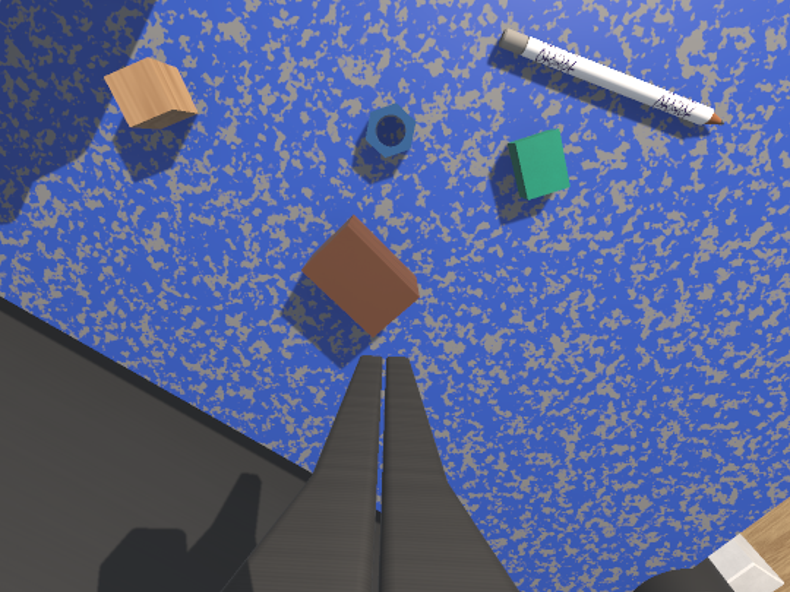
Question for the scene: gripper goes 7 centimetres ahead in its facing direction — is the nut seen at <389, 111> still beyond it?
yes
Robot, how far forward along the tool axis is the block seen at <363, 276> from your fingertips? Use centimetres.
9.8 centimetres
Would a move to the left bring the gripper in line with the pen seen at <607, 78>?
no
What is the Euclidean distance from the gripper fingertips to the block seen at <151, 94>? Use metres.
0.186 metres
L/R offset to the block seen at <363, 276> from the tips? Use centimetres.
left 1.4 centimetres
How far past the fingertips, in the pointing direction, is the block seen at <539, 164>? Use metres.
0.129 metres
